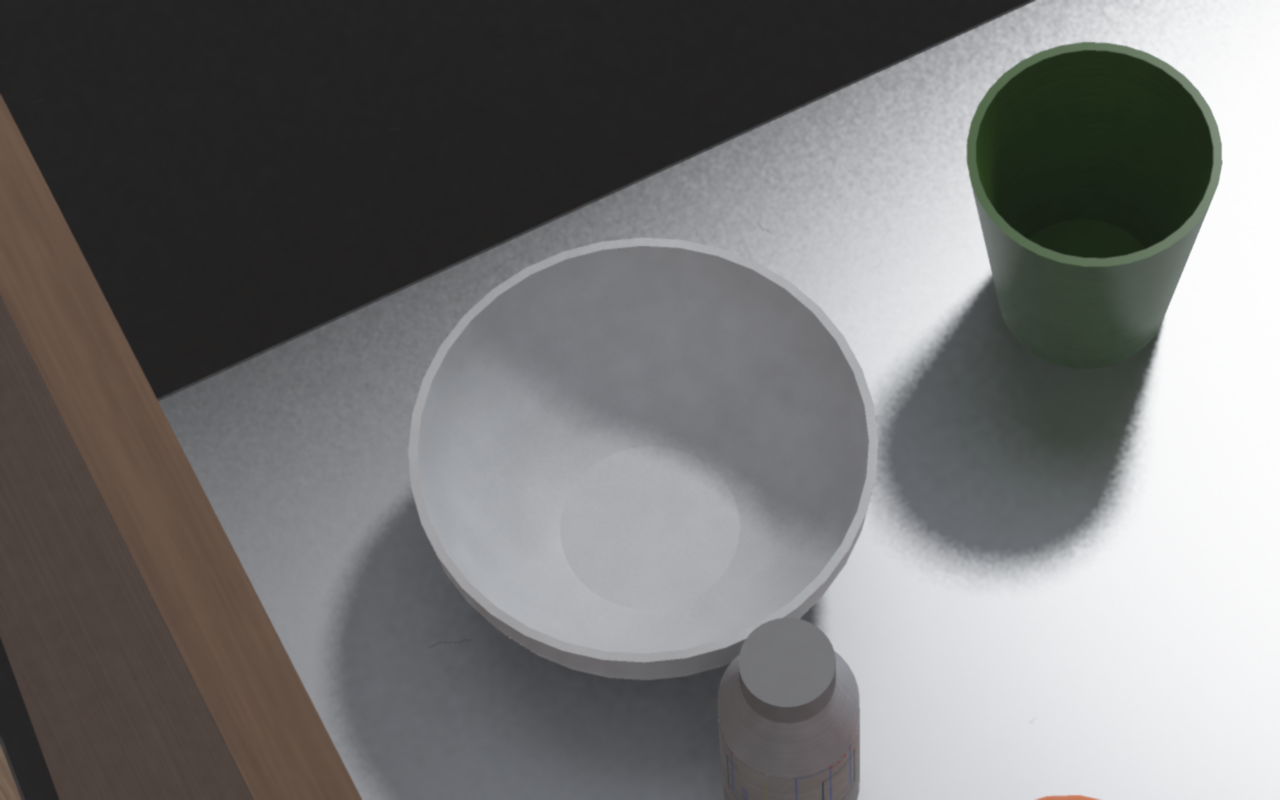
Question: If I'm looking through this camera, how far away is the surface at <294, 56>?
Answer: 2.01 m

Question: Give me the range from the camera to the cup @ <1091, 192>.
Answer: 1.81 m

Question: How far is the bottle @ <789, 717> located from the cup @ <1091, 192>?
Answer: 0.25 m

